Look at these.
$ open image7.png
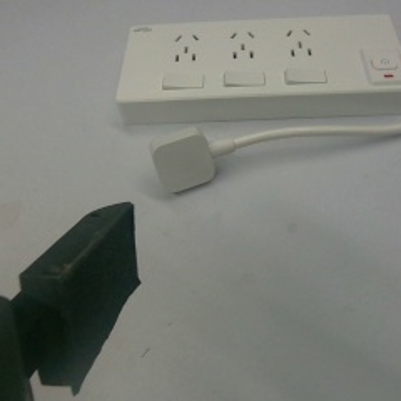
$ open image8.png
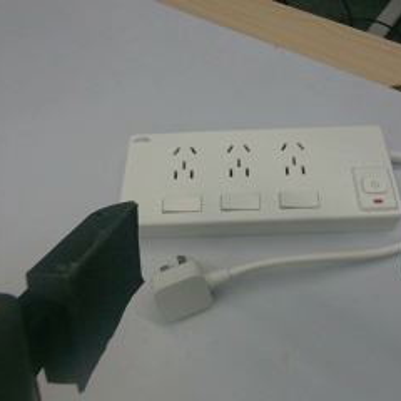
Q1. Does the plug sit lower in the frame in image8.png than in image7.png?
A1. yes

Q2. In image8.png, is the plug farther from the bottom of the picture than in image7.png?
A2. no

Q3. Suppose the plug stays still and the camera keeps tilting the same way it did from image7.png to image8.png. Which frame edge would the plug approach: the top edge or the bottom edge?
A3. the bottom edge

